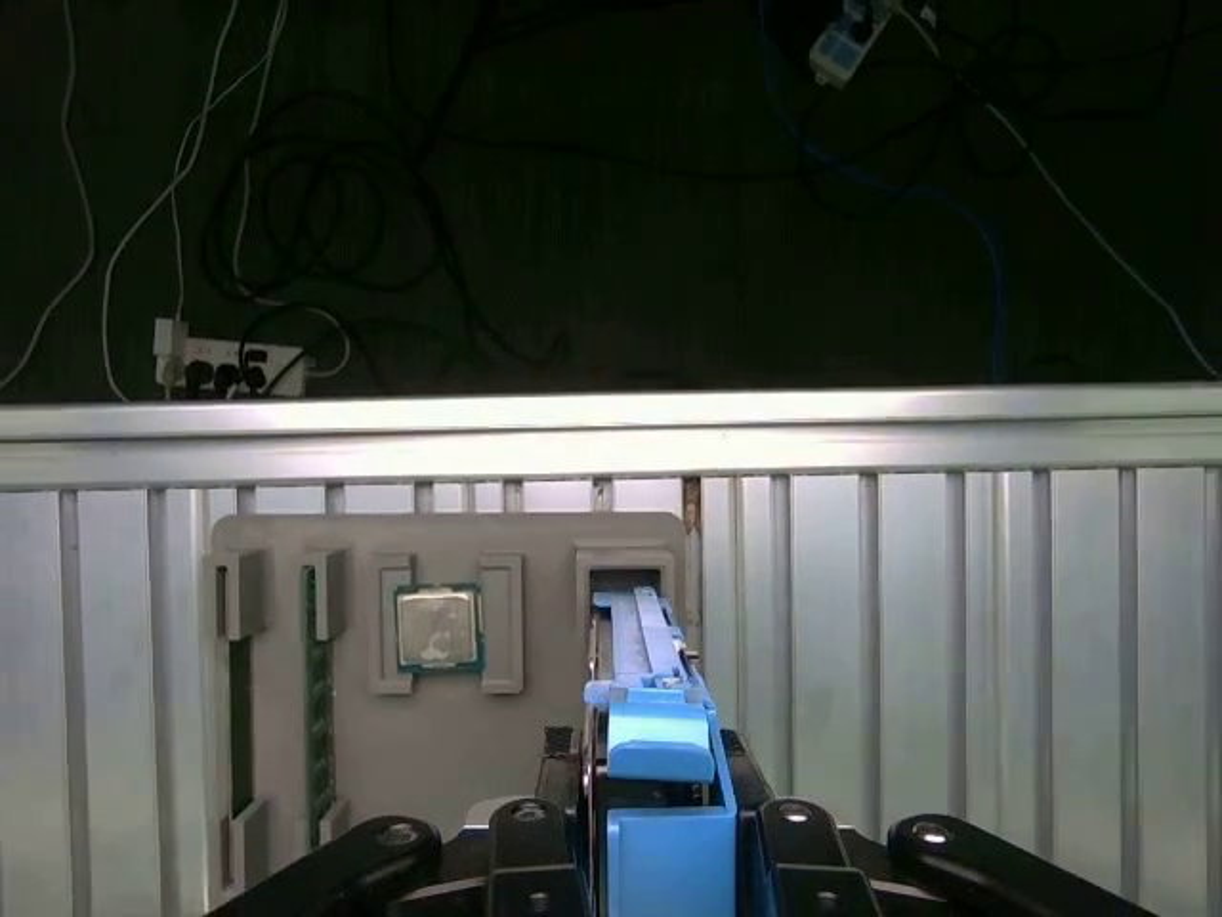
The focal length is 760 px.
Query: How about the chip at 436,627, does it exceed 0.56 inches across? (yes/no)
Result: Yes
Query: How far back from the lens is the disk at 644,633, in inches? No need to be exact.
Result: It's 8 inches away.
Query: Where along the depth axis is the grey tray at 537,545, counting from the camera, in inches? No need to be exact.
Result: 13 inches from the camera.
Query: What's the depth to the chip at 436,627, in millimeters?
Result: Depth: 318 millimeters.
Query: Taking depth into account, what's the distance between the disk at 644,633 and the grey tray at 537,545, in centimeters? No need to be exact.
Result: Straight line: 14 centimeters.
